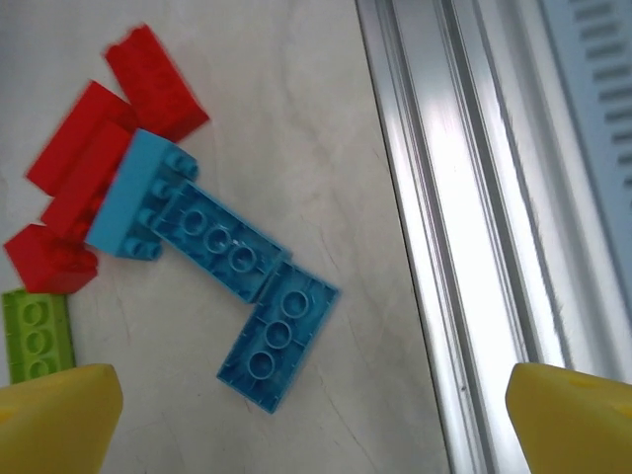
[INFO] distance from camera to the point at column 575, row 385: 7.6 cm.
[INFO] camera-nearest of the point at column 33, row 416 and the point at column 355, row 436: The point at column 33, row 416.
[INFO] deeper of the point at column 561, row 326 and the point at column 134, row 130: The point at column 134, row 130.
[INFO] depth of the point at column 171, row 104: 20.6 cm.
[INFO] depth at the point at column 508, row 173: 19.1 cm.
